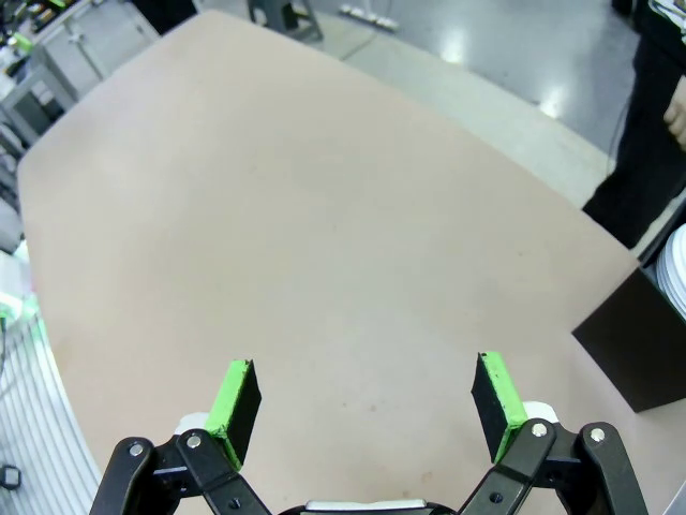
For this image, determine the depth of point (455, 20). I need it in millimetres.
Answer:
about 2083 mm
Estimate how far from the lens point (84, 495) is. I need it in millimetres.
Answer:
about 456 mm
Give me the depth of point (483, 32). I need it in millimetres.
Answer:
about 1989 mm
